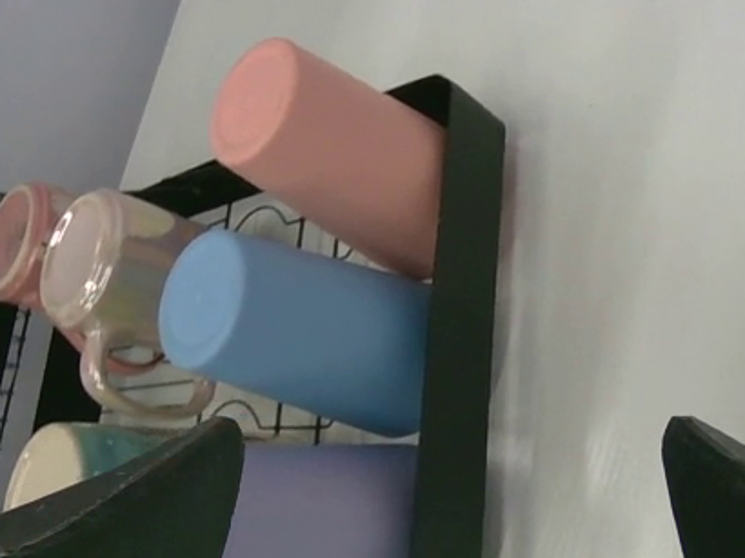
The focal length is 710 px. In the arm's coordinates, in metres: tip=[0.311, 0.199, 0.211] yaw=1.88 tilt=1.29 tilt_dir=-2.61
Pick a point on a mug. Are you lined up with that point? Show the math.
Mug: at (313, 331)
Going straight down, the gripper lands at: (731, 508)
Gap right in the image ≈ -0.127 m
Gap up in the image ≈ 0.070 m
Image right, in the arm's axes = (cos(yaw), sin(yaw)) = (cos(1.88), sin(1.88)) = (-0.304, 0.953)
Image up, in the arm's axes = (-sin(yaw), cos(yaw)) = (-0.953, -0.304)
Move = gap right * image right + gap up * image up = -0.127 * (-0.304, 0.953) + 0.070 * (-0.953, -0.304) = (-0.028, -0.142) m
Target = tip + move = (0.311, 0.199) + (-0.028, -0.142) = (0.283, 0.057) m
Distance to move = sqrt((-0.028)^2 + (-0.142)^2) = 0.145 m
Lined up (within 0.02 m)? 0.145 >= 0.02, so no
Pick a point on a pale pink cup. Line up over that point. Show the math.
Pale pink cup: at (300, 128)
Going straight down, the gripper lands at: (731, 508)
Gap right in the image ≈ -0.114 m
Gap up in the image ≈ 0.149 m
Image right, in the arm's axes = (cos(yaw), sin(yaw)) = (cos(1.88), sin(1.88)) = (-0.304, 0.953)
Image up, in the arm's axes = (-sin(yaw), cos(yaw)) = (-0.953, -0.304)
Move = gap right * image right + gap up * image up = -0.114 * (-0.304, 0.953) + 0.149 * (-0.953, -0.304) = (-0.107, -0.154) m
Target = tip + move = (0.311, 0.199) + (-0.107, -0.154) = (0.204, 0.045) m
Distance to move = sqrt((-0.107)^2 + (-0.154)^2) = 0.188 m
Lined up before moving (within 0.02 m)? 0.188 >= 0.02, so no
